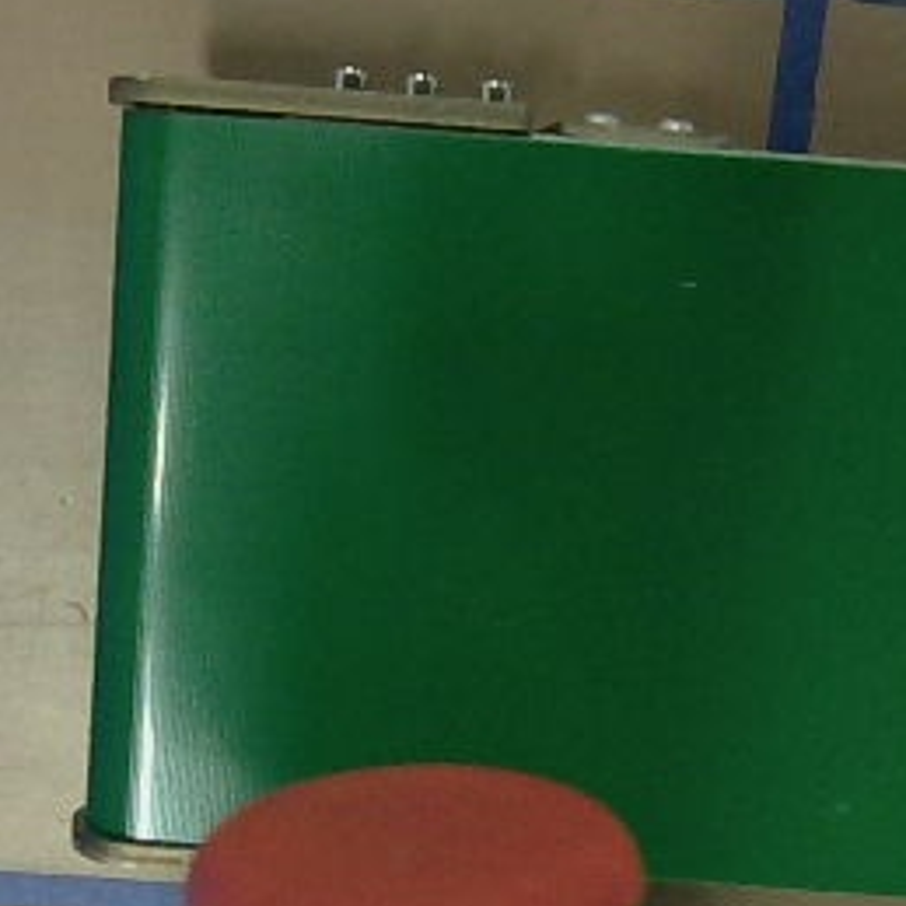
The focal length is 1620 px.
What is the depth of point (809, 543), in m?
0.329
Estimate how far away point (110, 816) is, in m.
0.337
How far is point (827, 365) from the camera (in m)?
0.323
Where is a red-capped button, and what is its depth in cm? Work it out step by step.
Position in the image: (397, 890)
Edge pixels: (190, 892), (641, 892)
Size in the image = 641 - 190 = 451 px
Actual size ≈ 4.2 cm
Distance = focal length * actual size / size in the image = 1620 * 4.2 / 451 = 15.1 cm
